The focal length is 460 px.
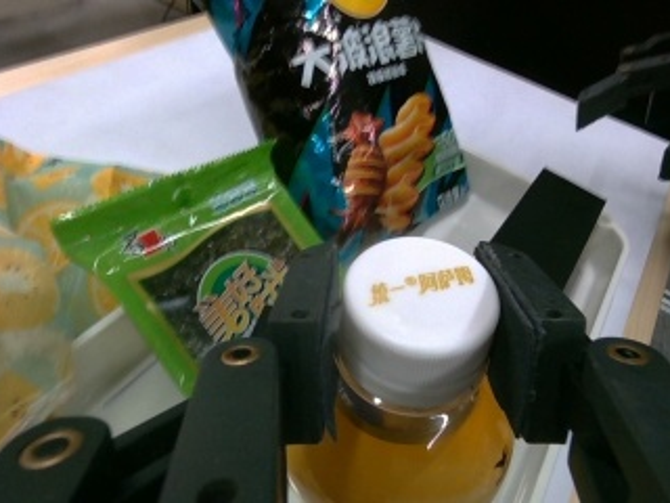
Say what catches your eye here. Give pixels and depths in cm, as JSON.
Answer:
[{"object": "orange bottle", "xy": [413, 441], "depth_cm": 8.6}]

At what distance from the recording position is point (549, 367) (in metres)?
0.072

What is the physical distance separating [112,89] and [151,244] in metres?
0.269

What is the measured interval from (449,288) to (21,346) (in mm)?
173

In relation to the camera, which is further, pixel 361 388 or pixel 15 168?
pixel 15 168

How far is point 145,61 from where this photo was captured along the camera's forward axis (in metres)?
0.461

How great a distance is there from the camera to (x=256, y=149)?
0.260m

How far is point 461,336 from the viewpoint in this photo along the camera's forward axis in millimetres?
78

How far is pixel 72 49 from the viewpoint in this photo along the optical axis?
1.701 metres

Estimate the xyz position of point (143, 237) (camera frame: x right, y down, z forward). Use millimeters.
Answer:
(-91, -7, 224)

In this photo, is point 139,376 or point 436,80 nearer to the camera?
point 139,376

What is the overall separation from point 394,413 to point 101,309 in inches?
7.41

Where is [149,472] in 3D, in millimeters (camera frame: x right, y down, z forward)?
(-26, 32, 66)

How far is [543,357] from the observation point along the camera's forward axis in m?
0.072

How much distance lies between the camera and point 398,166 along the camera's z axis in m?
0.284

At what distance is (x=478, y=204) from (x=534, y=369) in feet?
1.017

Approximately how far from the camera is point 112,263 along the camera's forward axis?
0.701 feet

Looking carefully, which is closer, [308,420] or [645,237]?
[308,420]
